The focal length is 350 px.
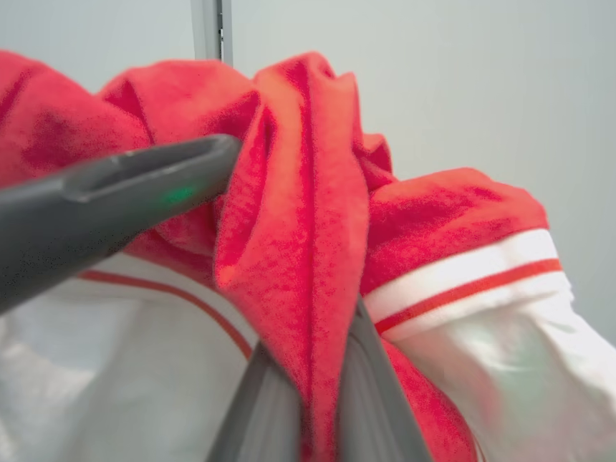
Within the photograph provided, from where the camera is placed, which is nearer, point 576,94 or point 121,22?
point 576,94

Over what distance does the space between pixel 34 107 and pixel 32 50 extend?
20.51 inches

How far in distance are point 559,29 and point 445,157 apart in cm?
21.8

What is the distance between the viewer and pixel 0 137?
0.08 meters

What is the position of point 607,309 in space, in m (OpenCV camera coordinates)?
(0.463, 0.122, 0.529)

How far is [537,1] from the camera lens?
445mm

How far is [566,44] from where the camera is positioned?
0.45m

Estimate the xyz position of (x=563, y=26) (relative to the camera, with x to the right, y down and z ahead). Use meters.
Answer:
(0.330, -0.264, 0.443)

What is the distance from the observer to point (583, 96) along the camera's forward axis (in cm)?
46.0

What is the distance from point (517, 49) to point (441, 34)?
0.11 meters

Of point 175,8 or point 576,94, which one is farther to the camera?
point 175,8

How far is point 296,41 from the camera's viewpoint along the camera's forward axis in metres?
0.63

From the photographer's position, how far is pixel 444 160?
57.8 centimetres

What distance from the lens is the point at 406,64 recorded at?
1.817 feet

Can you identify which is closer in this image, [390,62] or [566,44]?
[566,44]

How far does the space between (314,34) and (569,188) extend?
0.47m

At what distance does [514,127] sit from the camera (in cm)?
51.2

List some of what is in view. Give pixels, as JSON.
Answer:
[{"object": "red fabric", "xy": [292, 213]}]
